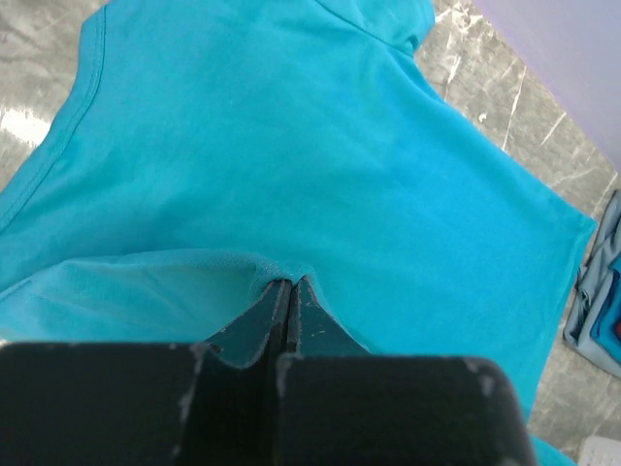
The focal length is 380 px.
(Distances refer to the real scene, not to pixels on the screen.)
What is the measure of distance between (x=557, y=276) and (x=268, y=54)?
1.459ft

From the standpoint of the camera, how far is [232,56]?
281 mm

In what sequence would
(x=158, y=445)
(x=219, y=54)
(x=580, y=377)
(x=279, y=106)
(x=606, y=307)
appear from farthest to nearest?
(x=580, y=377), (x=606, y=307), (x=279, y=106), (x=219, y=54), (x=158, y=445)

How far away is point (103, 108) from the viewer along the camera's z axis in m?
0.25

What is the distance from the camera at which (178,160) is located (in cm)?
26.9

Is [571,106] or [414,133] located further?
[571,106]

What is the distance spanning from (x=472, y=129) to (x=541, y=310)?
0.26 metres

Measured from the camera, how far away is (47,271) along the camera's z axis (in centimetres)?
23.0

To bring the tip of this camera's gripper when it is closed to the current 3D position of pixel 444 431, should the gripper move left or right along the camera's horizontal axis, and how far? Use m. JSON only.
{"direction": "right", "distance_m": 0.017}

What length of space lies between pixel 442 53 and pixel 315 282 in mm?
261

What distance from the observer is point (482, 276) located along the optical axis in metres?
0.42

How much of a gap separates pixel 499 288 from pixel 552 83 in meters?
0.25

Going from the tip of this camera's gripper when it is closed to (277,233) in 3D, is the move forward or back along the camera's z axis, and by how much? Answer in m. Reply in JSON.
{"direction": "forward", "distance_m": 0.157}

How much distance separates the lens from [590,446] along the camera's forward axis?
54.2cm

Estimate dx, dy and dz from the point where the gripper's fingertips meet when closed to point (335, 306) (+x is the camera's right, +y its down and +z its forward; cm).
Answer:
(2.9, 4.5, 18.8)

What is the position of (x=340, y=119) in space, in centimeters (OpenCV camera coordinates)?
(2.7, -9.9, 32.5)

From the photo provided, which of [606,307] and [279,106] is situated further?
[606,307]

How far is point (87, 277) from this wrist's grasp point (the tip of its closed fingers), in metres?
0.15

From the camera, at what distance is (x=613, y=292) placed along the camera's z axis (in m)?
0.48

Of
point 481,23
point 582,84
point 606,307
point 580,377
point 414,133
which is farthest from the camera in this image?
point 580,377

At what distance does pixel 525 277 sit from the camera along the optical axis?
456mm

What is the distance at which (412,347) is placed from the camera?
382 mm

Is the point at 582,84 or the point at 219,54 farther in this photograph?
the point at 582,84

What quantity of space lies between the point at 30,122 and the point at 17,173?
32 mm

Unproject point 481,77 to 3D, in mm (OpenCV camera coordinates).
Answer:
(184, -168, 401)

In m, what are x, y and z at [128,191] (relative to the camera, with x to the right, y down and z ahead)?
(-0.122, -0.030, 0.256)

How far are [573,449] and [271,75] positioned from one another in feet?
2.10
